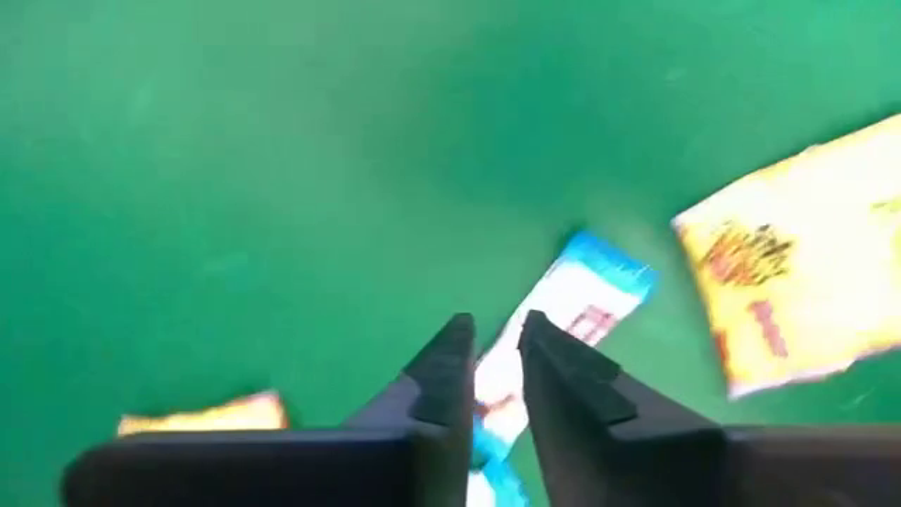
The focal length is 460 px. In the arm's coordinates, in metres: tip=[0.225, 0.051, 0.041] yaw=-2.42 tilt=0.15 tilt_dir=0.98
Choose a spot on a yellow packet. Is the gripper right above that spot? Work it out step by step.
Yellow packet: at (789, 268)
Where the gripper would land: (509, 256)
Gap right in the picture ≈ 0.084 m
Gap up in the picture ≈ 0.002 m
Picture right, in the arm's axes = (cos(yaw), sin(yaw)) = (cos(-2.42), sin(-2.42)) = (-0.751, -0.661)
Picture up, in the arm's axes = (-sin(yaw), cos(yaw)) = (0.661, -0.751)
Move = gap right · picture right + gap up · picture up = 0.084 · (-0.751, -0.661) + 0.002 · (0.661, -0.751) = (-0.062, -0.057) m
New position = tip + move = (0.225, 0.051) + (-0.062, -0.057) = (0.163, -0.006) m
Distance to move = √((-0.062)² + (-0.057)²) = 0.084 m
Lined up (within 0.02 m)? 0.084 ≥ 0.02, so no
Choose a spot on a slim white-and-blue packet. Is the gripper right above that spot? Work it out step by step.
Slim white-and-blue packet: at (572, 317)
Where the gripper would land: (509, 256)
Gap right in the picture ≈ 0.021 m
Gap up in the picture ≈ -0.018 m
Picture right, in the arm's axes = (cos(yaw), sin(yaw)) = (cos(-2.42), sin(-2.42)) = (-0.751, -0.661)
Picture up, in the arm's axes = (-sin(yaw), cos(yaw)) = (0.661, -0.751)
Move = gap right · picture right + gap up · picture up = 0.021 · (-0.751, -0.661) + (-0.018) · (0.661, -0.751) = (-0.028, 0.000) m
New position = tip + move = (0.225, 0.051) + (-0.028, 0.000) = (0.197, 0.051) m
Distance to move = √((-0.028)² + 0.000²) = 0.028 m
Lined up (within 0.02 m)? 0.028 ≥ 0.02, so no
